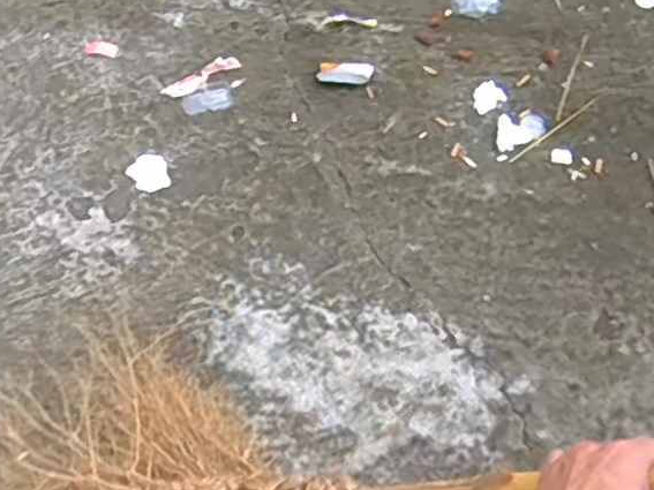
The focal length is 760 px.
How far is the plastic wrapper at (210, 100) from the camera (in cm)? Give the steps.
Opposite edges: (181, 105), (232, 96)
True size ~ 12.8 cm
Size in pixels = sqrt((232 - 181)**2 + (105 - 96)**2) = 52 px
Depth = focal length * true size / size in pixels = 760 * 12.8 / 52 = 187.1 cm
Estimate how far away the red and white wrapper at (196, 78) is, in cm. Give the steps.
Opposite edges: (168, 97), (236, 58)
True size ~ 19.5 cm
Size in pixels = sqrt((236 - 168)**2 + (97 - 58)**2) = 78 px
Depth = focal length * true size / size in pixels = 760 * 19.5 / 78 = 190.0 cm
